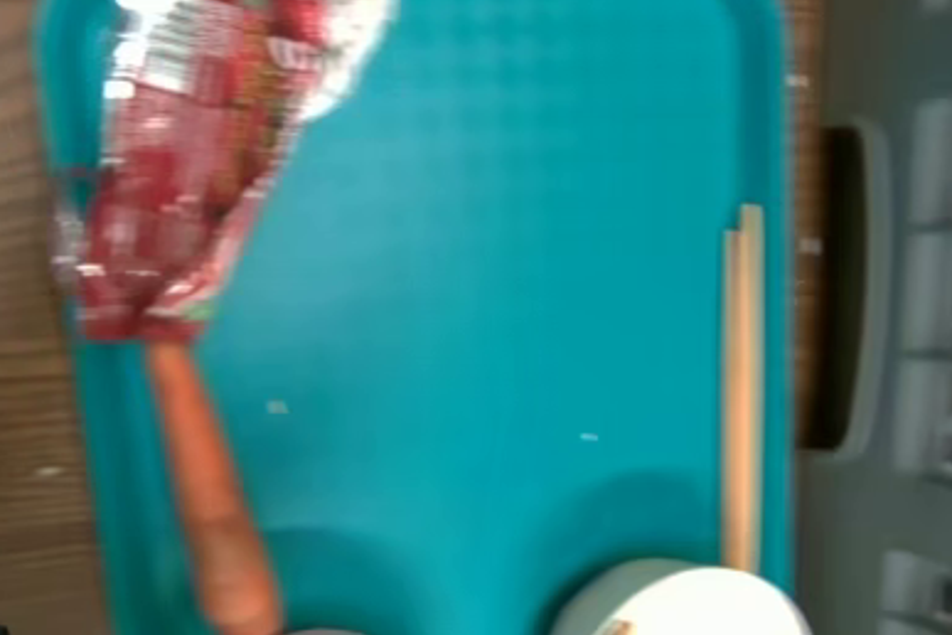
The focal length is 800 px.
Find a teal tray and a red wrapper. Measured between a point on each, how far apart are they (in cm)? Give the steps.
Teal tray: pixel (458, 350), depth: about 34.0 cm
Red wrapper: pixel (217, 52), depth: about 27.0 cm
Difference across the image: about 13.1 cm
Depth difference = 34.0 - 27.0 = 7.0 cm
Straight-line distance = sqrt(difference across the image^2 + depth difference^2) = sqrt(13.1^2 + 7.0^2) = 14.9 cm
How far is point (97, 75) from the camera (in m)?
0.281
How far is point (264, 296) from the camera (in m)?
0.316
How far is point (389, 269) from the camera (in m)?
0.327
